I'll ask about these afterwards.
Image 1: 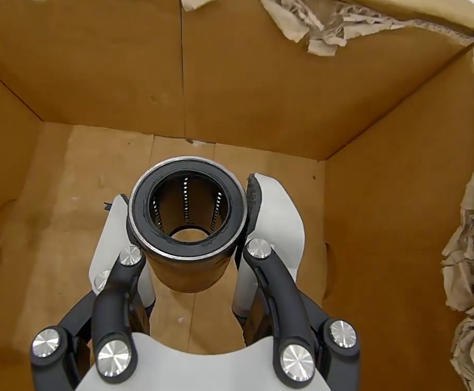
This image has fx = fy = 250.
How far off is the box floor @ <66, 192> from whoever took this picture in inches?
Approximately 8.6 inches.
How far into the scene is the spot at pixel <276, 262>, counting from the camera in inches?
Close to 3.3 inches.
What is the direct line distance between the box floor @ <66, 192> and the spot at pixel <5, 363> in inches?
Approximately 5.7 inches.
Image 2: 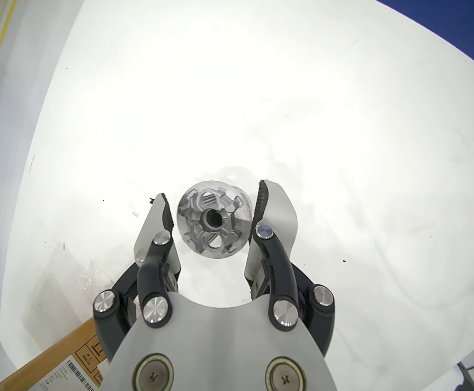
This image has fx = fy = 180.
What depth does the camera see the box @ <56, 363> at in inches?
Close to 7.2 inches.
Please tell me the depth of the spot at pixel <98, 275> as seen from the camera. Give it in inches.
Maybe 9.5 inches.
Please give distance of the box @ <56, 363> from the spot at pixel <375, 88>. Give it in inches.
I'd say 17.0 inches.
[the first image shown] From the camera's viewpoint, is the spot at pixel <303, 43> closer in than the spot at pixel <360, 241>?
yes
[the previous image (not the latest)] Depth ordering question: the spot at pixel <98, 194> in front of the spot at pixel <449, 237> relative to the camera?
no
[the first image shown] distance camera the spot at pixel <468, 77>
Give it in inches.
Maybe 4.8 inches.
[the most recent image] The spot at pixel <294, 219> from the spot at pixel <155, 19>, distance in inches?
About 9.9 inches, straight-line.
